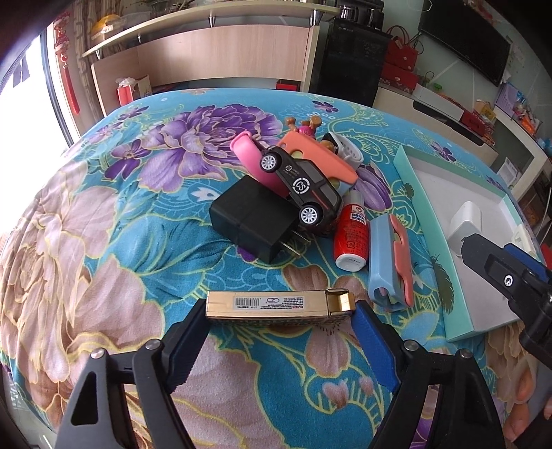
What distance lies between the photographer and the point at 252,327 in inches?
4.64

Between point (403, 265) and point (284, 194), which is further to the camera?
point (284, 194)

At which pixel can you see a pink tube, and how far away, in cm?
[248, 152], 14.0 cm

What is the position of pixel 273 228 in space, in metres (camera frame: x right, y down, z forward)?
(-0.004, -0.009, 0.129)

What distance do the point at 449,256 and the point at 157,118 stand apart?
420 mm

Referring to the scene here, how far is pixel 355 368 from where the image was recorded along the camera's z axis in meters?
0.109

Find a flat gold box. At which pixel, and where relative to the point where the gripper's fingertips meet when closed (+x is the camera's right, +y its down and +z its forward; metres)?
(276, 304), offset (-0.002, -0.004, -0.025)

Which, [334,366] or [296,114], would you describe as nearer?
[334,366]

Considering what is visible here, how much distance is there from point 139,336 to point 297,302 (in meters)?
0.103

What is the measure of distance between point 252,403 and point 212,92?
46.2cm

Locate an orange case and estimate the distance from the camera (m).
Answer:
(317, 155), 0.152 m

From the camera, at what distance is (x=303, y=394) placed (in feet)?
0.326

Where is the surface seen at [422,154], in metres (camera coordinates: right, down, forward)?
(0.191, -0.119, 0.219)

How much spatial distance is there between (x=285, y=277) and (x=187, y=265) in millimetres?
68

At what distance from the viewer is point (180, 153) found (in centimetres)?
20.5

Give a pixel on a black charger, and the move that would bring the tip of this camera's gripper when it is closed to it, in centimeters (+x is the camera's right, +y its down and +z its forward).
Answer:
[252, 221], offset (-1.7, -4.8, -0.1)

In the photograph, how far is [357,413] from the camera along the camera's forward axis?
3.57 inches

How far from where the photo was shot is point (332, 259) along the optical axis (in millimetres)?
153

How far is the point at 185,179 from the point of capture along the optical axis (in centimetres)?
18.3

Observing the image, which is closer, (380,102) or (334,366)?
(334,366)

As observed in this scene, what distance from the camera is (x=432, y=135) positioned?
1.047 ft

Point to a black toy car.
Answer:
(300, 187)

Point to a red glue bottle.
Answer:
(352, 235)
